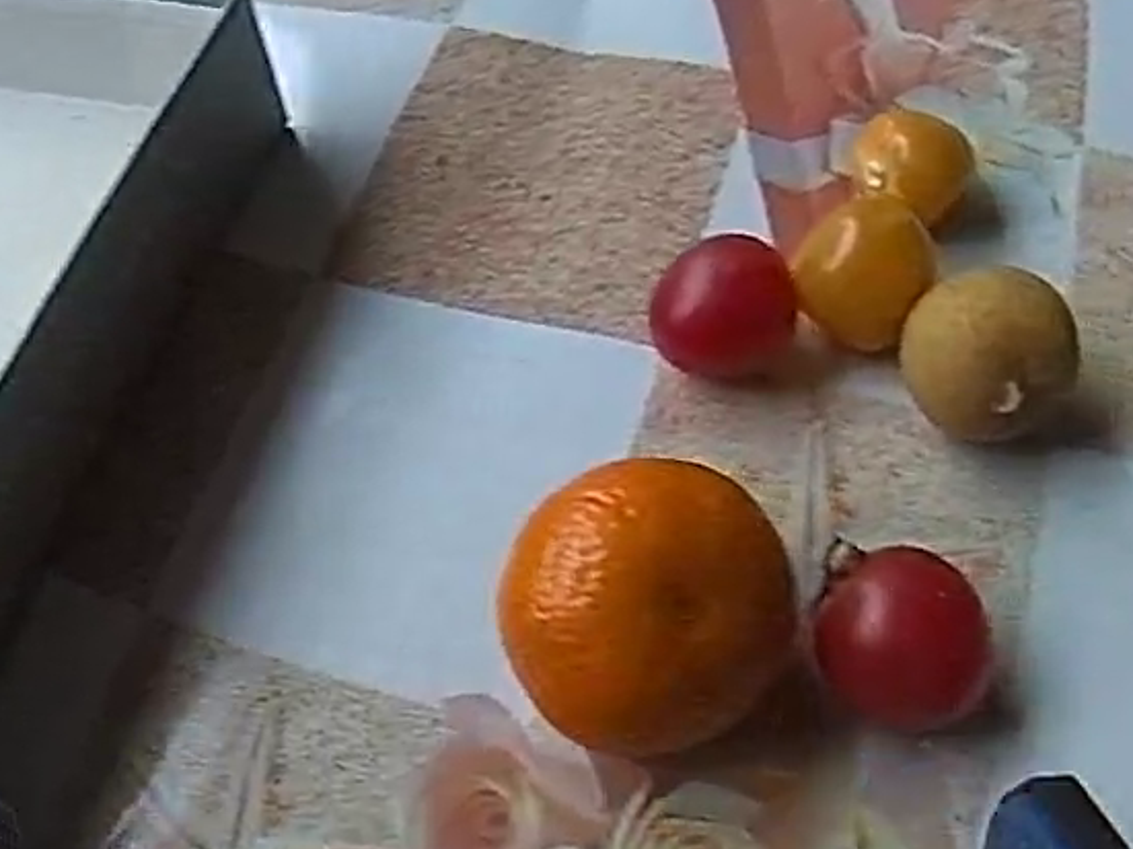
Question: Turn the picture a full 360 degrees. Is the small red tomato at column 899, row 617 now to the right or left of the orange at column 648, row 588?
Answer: right

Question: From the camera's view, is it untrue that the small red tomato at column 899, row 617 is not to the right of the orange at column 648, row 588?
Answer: yes

